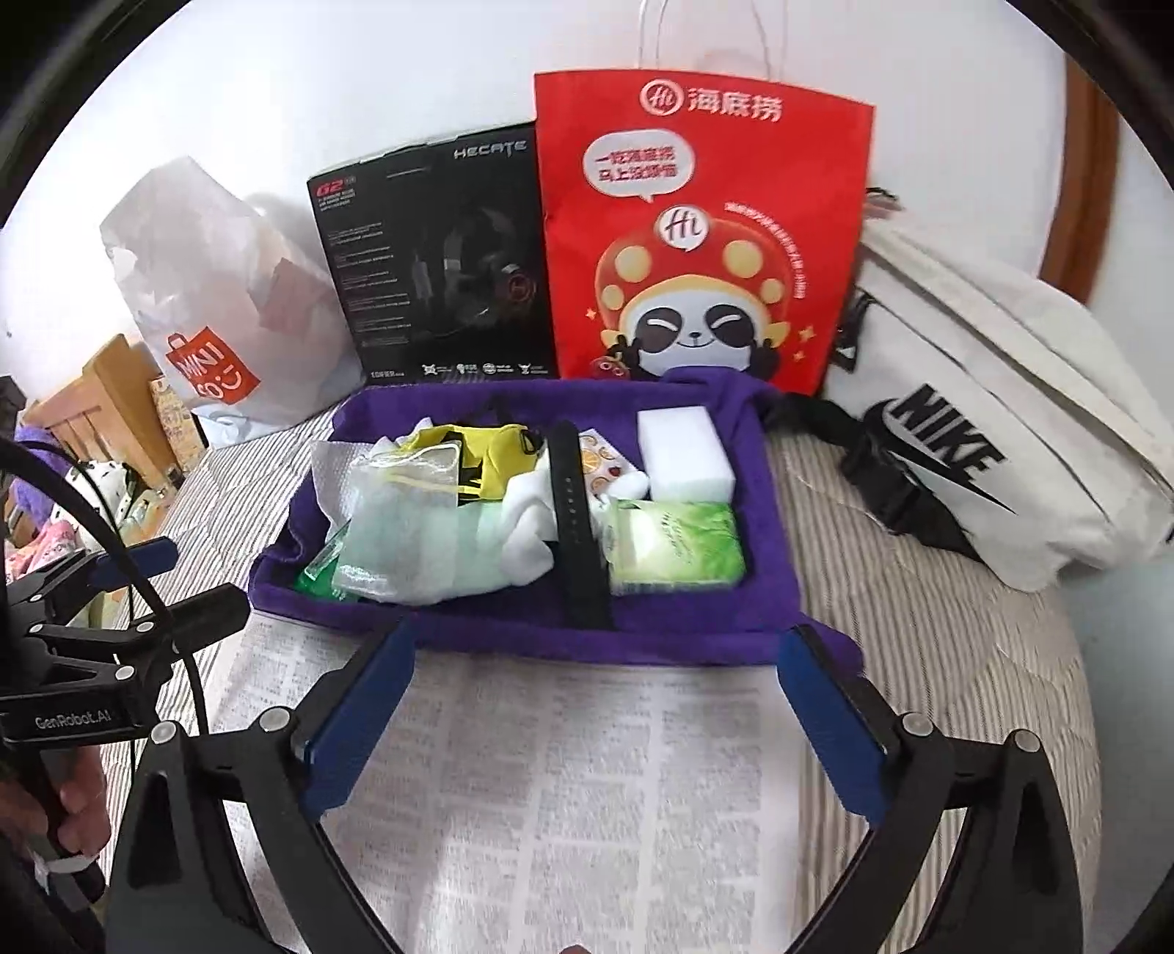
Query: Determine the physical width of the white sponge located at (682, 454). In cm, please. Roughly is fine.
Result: 5
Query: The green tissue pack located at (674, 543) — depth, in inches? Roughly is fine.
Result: 10
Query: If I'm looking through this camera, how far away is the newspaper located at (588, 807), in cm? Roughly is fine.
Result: 18
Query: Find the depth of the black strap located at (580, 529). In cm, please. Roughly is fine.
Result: 26
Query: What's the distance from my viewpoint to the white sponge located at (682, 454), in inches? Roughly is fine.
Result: 11
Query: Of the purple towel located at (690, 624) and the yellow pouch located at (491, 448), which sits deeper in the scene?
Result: yellow pouch
